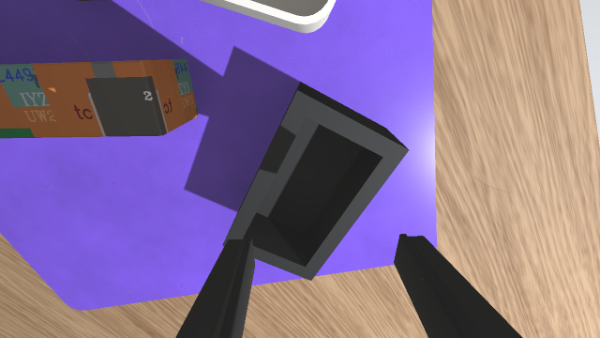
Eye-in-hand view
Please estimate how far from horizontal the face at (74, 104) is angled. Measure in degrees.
0°.
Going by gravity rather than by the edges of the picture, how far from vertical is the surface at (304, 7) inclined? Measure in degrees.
90°.
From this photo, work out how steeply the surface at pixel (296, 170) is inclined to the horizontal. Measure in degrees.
0°.
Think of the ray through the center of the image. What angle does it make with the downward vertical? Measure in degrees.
25°.
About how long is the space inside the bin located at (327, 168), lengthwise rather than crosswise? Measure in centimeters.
8 centimetres.
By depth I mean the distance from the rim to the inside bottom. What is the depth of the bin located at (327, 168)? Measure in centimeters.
3 centimetres.
